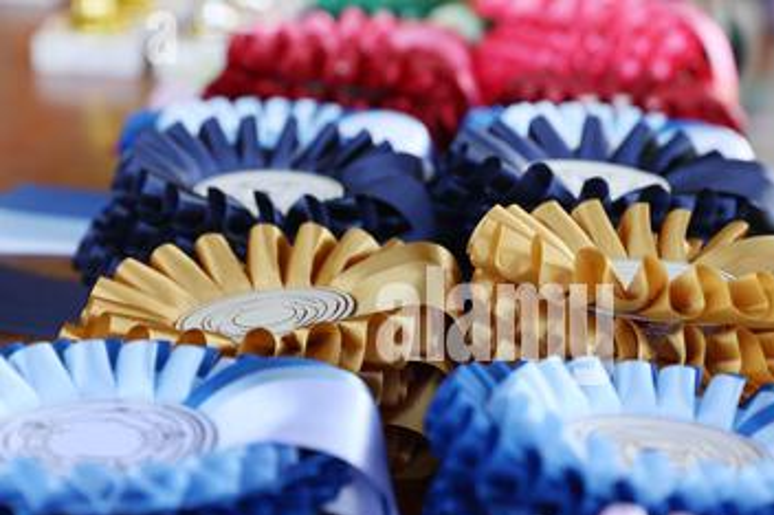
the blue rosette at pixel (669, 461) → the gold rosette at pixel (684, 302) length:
3.4 inches
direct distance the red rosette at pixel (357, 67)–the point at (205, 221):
8.2 inches
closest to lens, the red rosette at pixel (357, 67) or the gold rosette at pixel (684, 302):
The gold rosette
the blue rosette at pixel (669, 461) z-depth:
21.8 inches
